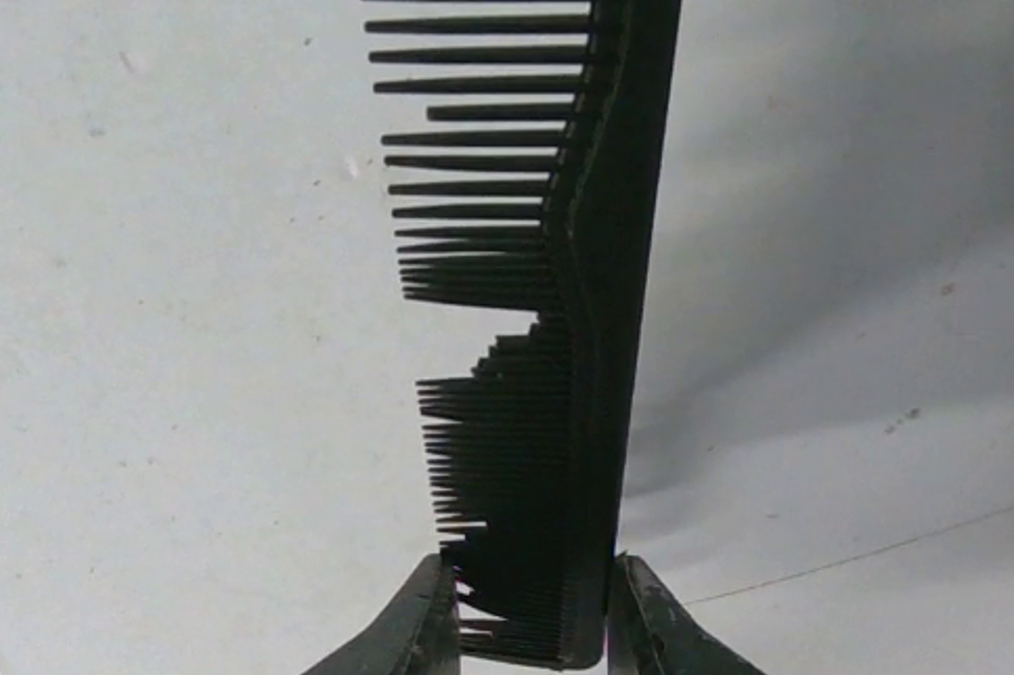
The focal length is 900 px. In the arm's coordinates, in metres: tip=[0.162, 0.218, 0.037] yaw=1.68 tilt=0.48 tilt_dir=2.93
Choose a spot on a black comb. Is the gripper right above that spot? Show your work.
Black comb: pixel (535, 160)
Spot straight below the gripper: (536, 573)
Offset right in the image ≈ -0.004 m
Offset up in the image ≈ 0.067 m
Image right, in the arm's axes = (cos(yaw), sin(yaw)) = (cos(1.68), sin(1.68)) = (-0.109, 0.994)
Image up, in the arm's axes = (-sin(yaw), cos(yaw)) = (-0.994, -0.109)
Move = offset right · image right + offset up · image up = -0.004 · (-0.109, 0.994) + 0.067 · (-0.994, -0.109) = (-0.066, -0.011) m
Target = tip + move = (0.162, 0.218) + (-0.066, -0.011) = (0.096, 0.207) m
Distance to move = √((-0.066)² + (-0.011)²) = 0.067 m
Lined up (within 0.02 m)? 0.067 ≥ 0.02, so no
